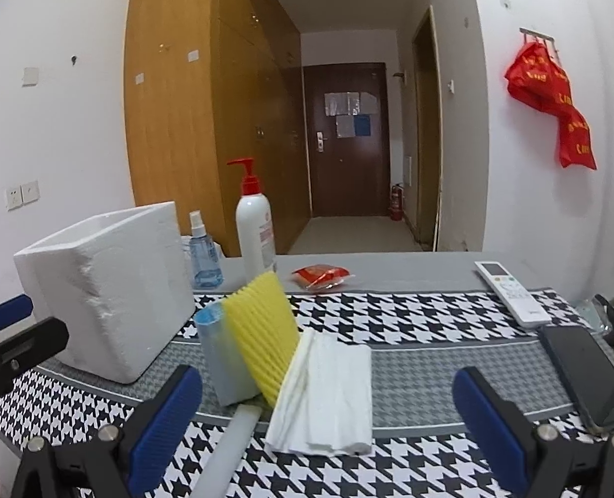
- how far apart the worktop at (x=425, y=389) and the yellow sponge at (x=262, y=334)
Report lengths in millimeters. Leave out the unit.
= 155
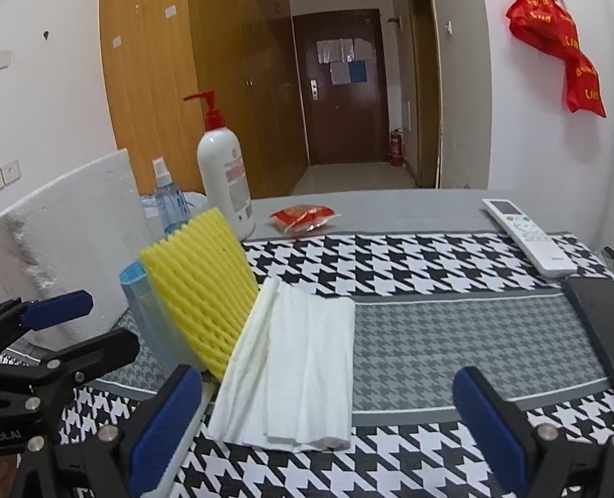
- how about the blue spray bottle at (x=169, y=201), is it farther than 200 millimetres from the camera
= yes
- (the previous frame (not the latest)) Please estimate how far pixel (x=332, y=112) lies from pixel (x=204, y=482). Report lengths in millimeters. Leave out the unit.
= 3927
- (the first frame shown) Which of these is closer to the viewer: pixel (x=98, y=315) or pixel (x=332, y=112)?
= pixel (x=98, y=315)
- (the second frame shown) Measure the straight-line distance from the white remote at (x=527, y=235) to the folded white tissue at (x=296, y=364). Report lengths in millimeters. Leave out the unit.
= 287
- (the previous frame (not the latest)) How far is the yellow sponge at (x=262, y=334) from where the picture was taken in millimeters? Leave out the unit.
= 217
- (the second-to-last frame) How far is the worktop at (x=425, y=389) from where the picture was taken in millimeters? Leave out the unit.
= 239
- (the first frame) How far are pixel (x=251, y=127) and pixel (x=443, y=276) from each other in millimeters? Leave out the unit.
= 1766
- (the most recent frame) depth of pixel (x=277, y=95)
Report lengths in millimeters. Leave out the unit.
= 2510
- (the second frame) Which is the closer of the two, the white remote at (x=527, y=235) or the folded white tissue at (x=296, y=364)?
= folded white tissue
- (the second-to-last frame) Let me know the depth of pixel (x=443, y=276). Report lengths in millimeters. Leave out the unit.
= 453
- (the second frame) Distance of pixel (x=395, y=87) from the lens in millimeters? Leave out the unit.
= 3210
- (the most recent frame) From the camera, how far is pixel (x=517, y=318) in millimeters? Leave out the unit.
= 201
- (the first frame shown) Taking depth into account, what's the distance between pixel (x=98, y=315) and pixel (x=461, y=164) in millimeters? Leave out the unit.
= 1725
